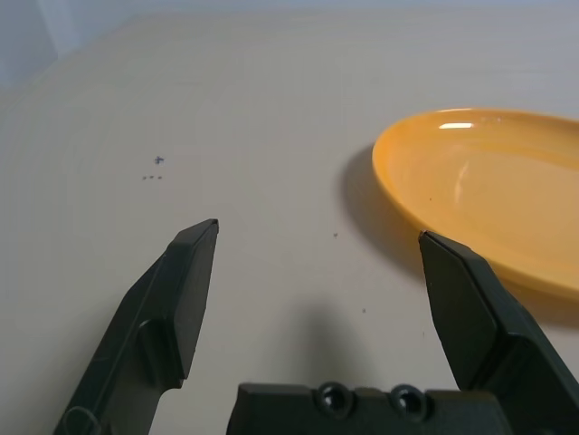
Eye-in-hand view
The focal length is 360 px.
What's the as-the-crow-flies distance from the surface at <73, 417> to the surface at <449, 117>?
30.5 cm

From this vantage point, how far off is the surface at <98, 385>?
6.4 cm

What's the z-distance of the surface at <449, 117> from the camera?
28.8 cm

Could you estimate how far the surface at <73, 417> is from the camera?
6.0 cm

